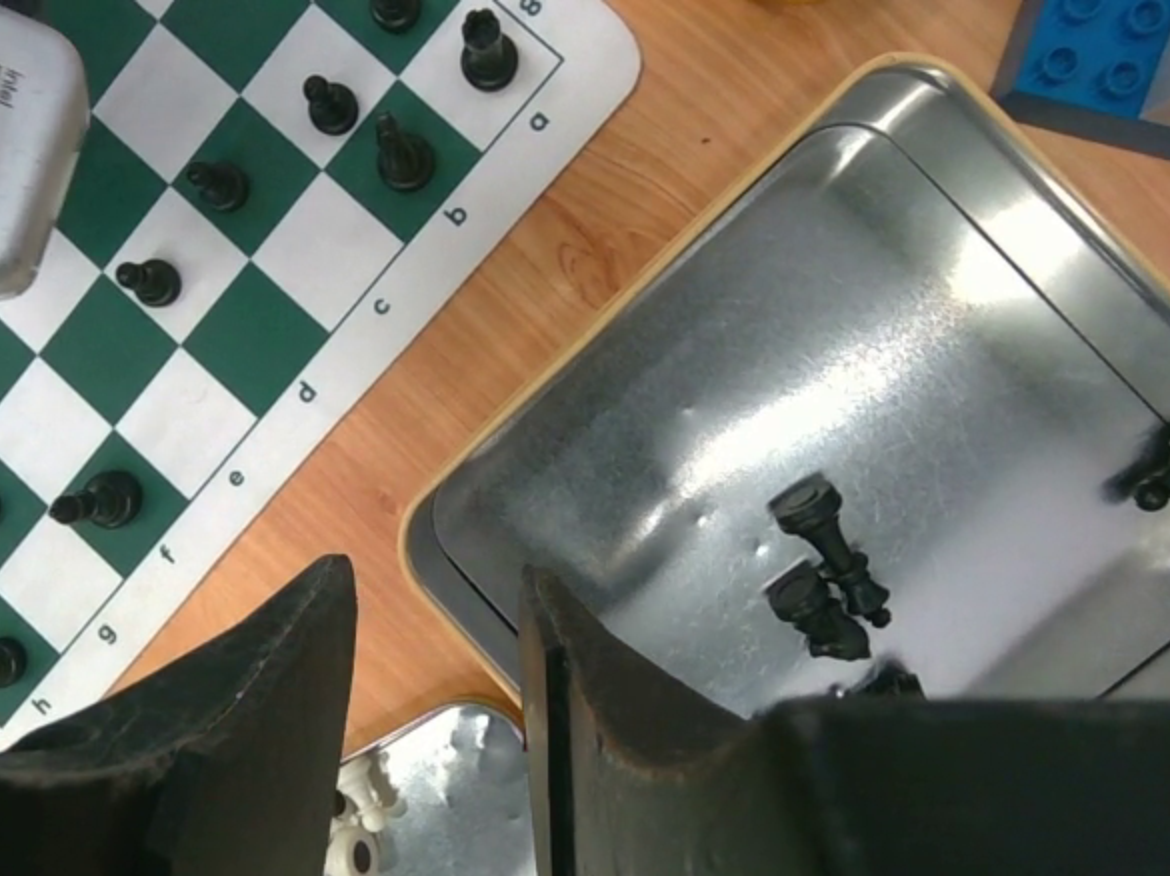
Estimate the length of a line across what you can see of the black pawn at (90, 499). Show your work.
True size ~ 2.8 cm
Endpoints: (57, 499), (141, 499)
Size in pixels = 141 - 57 = 84 px
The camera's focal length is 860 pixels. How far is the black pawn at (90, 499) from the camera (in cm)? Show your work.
Distance from the camera = focal length * true size / size in pixels = 860 * 2.8 / 84 = 28.7 cm
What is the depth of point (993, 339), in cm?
25.1
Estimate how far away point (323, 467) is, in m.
0.283
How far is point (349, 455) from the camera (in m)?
0.282
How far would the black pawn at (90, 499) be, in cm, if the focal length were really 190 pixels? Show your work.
Distance from the camera = focal length * true size / size in pixels = 190 * 2.8 / 84 = 6.3 cm
